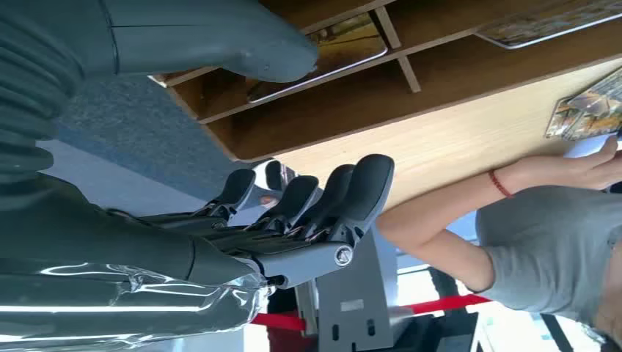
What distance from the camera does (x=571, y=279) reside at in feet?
1.73

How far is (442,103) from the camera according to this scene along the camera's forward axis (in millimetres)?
173

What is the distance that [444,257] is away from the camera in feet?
1.71

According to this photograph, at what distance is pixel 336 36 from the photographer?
0.483 ft

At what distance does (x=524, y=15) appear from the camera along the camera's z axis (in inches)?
5.72

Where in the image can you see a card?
[331,48]

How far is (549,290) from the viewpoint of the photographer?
525mm

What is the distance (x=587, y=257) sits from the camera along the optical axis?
1.742 ft

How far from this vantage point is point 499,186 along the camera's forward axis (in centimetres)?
50.0
